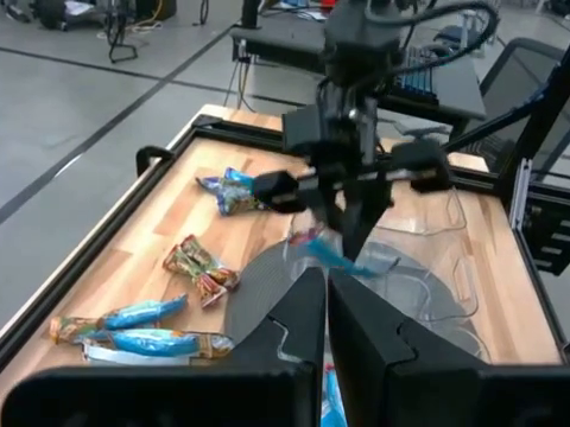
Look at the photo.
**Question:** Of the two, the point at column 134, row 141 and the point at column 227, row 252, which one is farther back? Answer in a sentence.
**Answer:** The point at column 134, row 141 is the more distant one.

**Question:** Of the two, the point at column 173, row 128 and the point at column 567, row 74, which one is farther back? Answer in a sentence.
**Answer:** The point at column 173, row 128 is the more distant one.

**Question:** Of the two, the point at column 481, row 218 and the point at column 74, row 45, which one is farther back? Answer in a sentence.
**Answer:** The point at column 74, row 45 is the more distant one.

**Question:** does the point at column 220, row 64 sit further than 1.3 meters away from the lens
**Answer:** yes

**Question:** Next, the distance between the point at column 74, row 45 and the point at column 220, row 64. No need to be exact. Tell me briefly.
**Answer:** approx 1.1 meters

